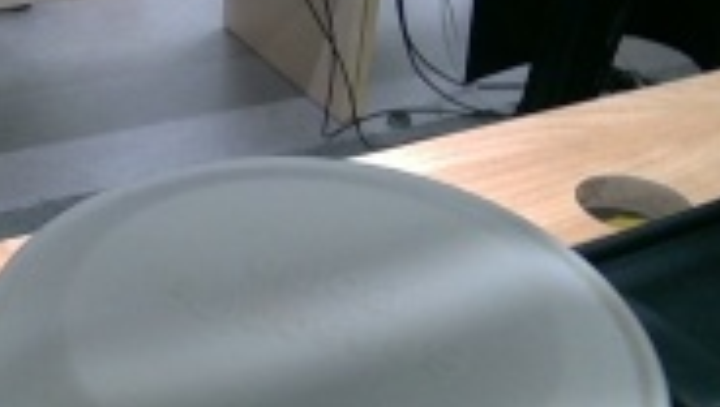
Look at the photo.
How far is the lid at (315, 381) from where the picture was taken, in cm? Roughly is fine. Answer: 7 cm.
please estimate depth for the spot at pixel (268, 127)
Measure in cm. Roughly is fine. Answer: The spot at pixel (268, 127) sits about 201 cm away.
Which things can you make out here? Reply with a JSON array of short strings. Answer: ["pale grey round object", "light wooden surface with a round hole", "black cables", "dark object at the right edge", "wooden panel", "black object in the background"]
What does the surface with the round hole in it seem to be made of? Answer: Light-coloured wood
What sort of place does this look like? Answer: It looks like an indoor workspace with a desk and some loose cables.
